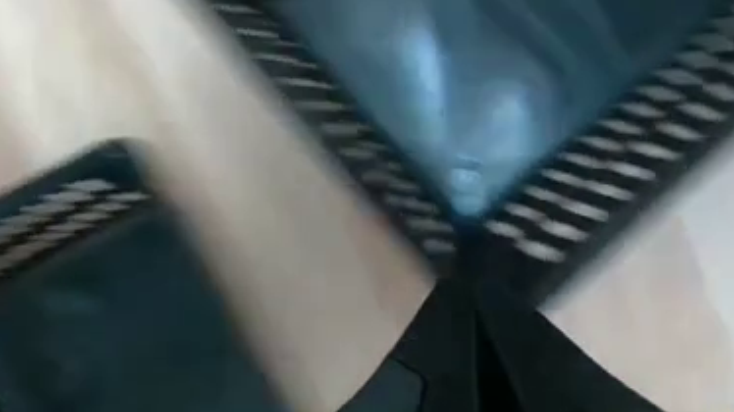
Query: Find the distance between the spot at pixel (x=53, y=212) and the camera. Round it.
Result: 19 cm
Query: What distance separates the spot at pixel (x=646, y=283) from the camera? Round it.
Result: 19 cm
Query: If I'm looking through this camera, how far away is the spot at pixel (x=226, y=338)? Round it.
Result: 23 cm
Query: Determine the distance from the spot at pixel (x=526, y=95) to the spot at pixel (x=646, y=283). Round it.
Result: 7 cm
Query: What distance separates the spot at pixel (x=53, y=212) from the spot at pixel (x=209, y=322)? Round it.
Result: 7 cm
